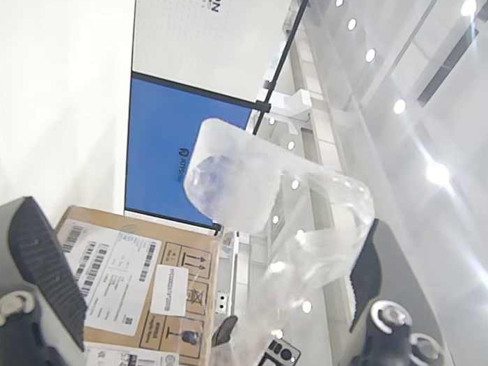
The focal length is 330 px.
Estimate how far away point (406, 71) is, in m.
5.483
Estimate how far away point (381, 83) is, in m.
5.951
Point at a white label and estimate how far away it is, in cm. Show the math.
Pixel: (171, 281)
Edge pixels: (152, 289), (186, 292)
Span in pixels = sqrt((186 - 152)^2 + (292 - 289)^2) = 34 px
True span ≈ 3.0 cm
Distance = focal length * true span / span in pixels = 330 * 3.0 / 34 = 29.1 cm
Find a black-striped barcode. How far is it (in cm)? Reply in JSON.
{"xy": [76, 232], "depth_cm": 30.1}
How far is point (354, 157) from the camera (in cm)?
653.4
